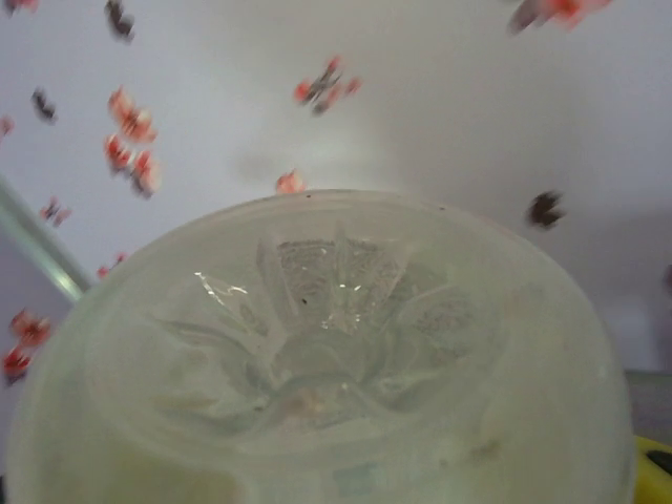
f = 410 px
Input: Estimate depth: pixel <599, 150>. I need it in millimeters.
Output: Maybe 369 millimeters.
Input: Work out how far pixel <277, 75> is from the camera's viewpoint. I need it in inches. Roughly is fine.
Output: About 17 inches from the camera.
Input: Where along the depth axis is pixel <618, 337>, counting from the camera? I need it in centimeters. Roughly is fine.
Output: Approximately 47 centimeters.
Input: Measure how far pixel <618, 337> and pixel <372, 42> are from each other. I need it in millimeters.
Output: Around 425 millimeters, point to point.
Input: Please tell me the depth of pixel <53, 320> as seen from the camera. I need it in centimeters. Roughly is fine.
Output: That's 73 centimeters.
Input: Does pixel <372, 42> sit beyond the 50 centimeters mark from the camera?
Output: no
